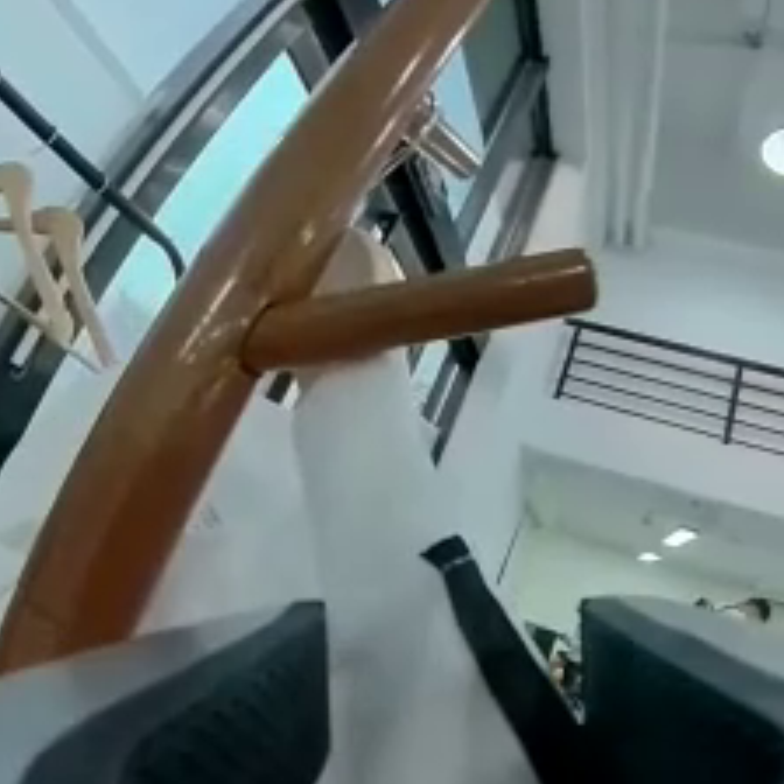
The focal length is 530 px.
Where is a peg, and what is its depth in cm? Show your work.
Position in the image: (411, 302)
Endpoints: (241, 348), (595, 277)
Span in pixels = √((595 - 241)² + (348 - 277)²) = 361 px
Physical span ≈ 9.1 cm
Depth = focal length × physical span / span in pixels = 530 × 9.1 / 361 = 13.4 cm
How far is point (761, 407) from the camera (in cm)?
420.0
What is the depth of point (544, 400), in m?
4.65
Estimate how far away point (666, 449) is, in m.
4.25
